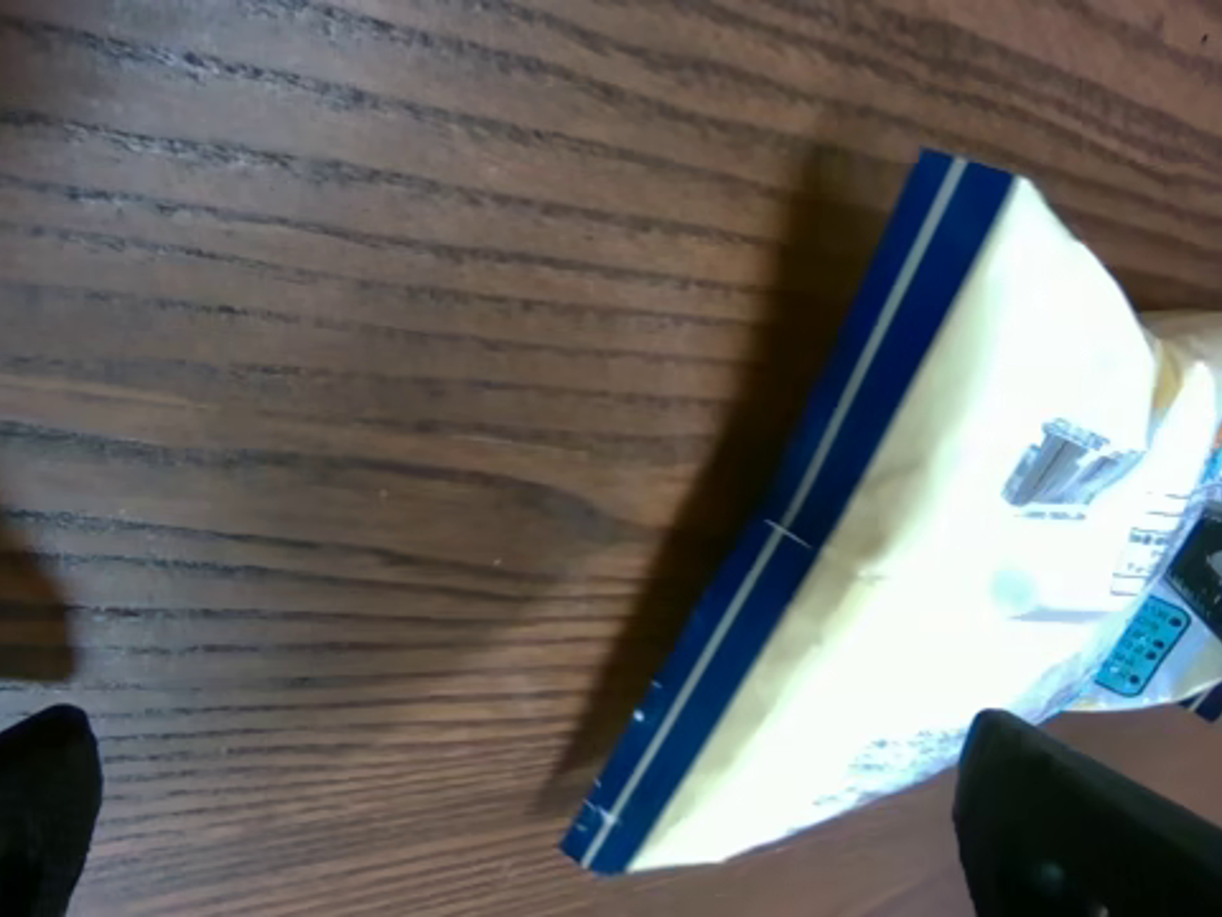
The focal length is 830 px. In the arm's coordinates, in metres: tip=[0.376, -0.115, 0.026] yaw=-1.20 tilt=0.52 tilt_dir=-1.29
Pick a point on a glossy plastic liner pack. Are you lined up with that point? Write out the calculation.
Glossy plastic liner pack: pixel (1006, 459)
Going straight down, the gripper lands at: (395, 595)
Gap right in the picture: about 0.090 m
Gap up in the picture: about 0.014 m
Picture right, in the arm's axes = (cos(yaw), sin(yaw)) = (cos(-1.20), sin(-1.20)) = (0.362, -0.932)
Picture up, in the arm's axes = (-sin(yaw), cos(yaw)) = (0.932, 0.362)
Move = gap right * picture right + gap up * picture up = 0.090 * (0.362, -0.932) + 0.014 * (0.932, 0.362) = (0.046, -0.079) m
Goal = tip + move = (0.376, -0.115) + (0.046, -0.079) = (0.422, -0.194) m
Length of the move = sqrt(0.046^2 + (-0.079)^2) = 0.091 m
Lined up (within 0.02 m)? 0.091 >= 0.02, so no
